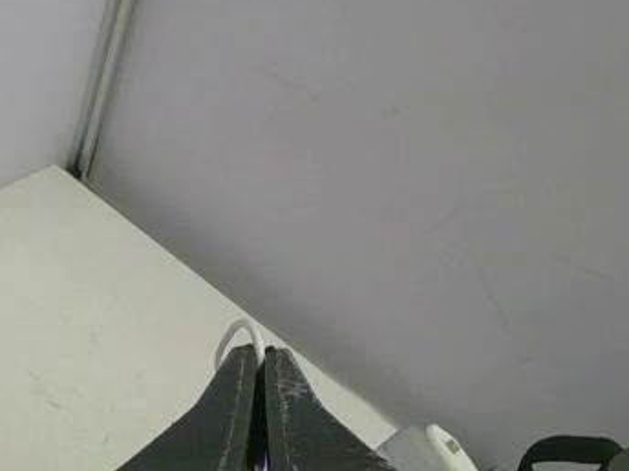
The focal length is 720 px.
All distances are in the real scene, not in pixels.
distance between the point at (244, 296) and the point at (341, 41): 39 cm
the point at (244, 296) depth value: 102 cm
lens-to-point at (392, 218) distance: 86 cm
